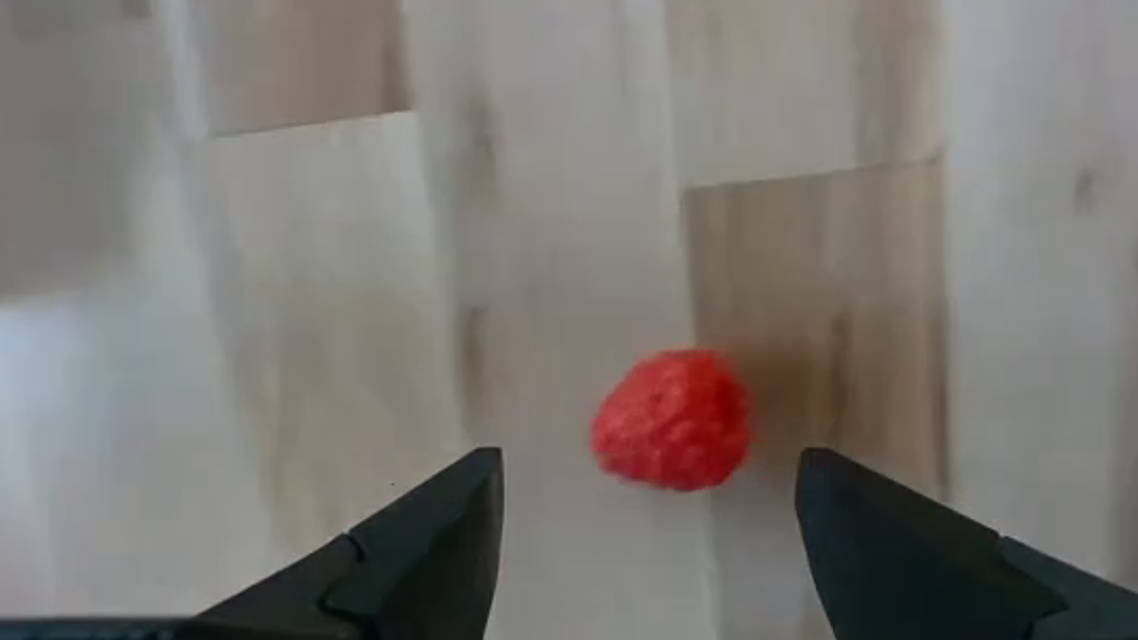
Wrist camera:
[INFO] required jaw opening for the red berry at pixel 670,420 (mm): 25
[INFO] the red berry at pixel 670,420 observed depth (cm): 11
